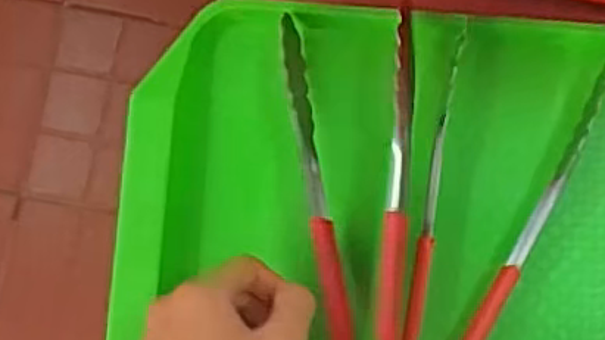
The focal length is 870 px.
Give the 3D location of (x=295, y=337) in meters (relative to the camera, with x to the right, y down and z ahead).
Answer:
(-0.003, 0.079, 0.407)

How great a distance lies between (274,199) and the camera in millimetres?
530

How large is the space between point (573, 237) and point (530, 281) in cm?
3.7

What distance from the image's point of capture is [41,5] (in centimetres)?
132.8

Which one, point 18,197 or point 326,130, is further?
point 18,197

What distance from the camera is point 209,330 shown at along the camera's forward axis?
0.404 metres

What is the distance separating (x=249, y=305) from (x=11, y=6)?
101.5cm

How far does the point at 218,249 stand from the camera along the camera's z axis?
0.521 m

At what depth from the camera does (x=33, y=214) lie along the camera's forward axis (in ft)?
4.341

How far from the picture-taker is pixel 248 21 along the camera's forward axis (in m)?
0.527

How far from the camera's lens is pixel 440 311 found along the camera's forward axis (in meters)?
0.508

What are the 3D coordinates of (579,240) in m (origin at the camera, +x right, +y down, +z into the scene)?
(0.165, 0.042, 0.505)

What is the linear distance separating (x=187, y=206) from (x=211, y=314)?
0.378 ft

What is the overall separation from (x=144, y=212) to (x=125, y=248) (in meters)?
0.022

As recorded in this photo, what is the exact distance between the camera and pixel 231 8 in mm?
525

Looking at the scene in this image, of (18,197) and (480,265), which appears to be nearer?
(480,265)

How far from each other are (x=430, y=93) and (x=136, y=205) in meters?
0.183

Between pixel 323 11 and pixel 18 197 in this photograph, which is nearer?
pixel 323 11

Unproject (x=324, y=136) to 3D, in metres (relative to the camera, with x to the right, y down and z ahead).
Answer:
(0.014, -0.020, 0.520)

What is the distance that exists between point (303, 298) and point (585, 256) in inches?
7.30

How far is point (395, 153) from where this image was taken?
47.6 centimetres
